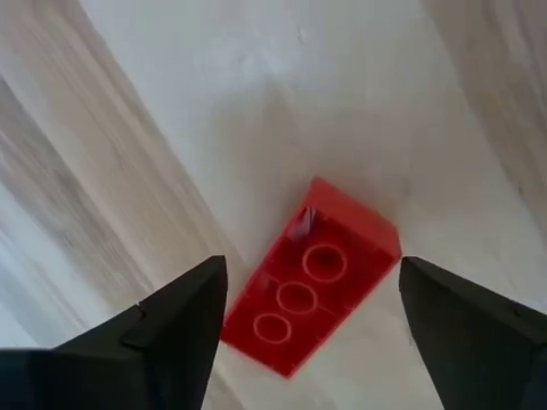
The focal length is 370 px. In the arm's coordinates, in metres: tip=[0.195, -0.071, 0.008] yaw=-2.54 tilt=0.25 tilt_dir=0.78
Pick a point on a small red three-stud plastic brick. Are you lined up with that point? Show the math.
Small red three-stud plastic brick: pixel (310, 292)
Spot straight below the gripper: (317, 273)
Offset right in the image ≈ -0.002 m
Offset up in the image ≈ -0.006 m
Image right, in the arm's axes = (cos(yaw), sin(yaw)) = (cos(-2.54), sin(-2.54)) = (-0.824, -0.566)
Image up, in the arm's axes = (-sin(yaw), cos(yaw)) = (0.566, -0.824)
Move = offset right · image right + offset up · image up = -0.002 · (-0.824, -0.566) + (-0.006) · (0.566, -0.824) = (-0.002, 0.006) m
Target = tip + move = (0.195, -0.071) + (-0.002, 0.006) = (0.193, -0.065) m
Length of the move = √((-0.002)² + 0.006²) = 0.006 m
Lined up (within 0.02 m)? 0.006 < 0.02, so yes
